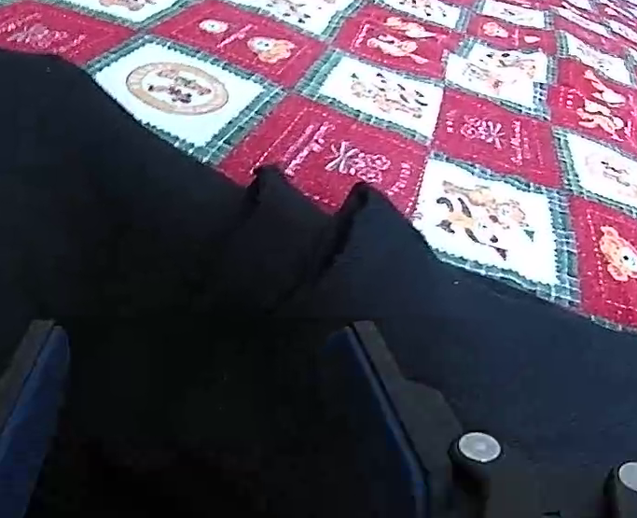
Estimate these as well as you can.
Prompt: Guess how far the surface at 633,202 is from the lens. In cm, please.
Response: 31.6

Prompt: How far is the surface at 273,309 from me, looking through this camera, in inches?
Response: 6.7

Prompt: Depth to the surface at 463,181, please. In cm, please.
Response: 29.4

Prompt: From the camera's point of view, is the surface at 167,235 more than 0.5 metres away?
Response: nope

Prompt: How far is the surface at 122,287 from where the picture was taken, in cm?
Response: 17.0

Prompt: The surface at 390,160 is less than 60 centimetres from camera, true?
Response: yep

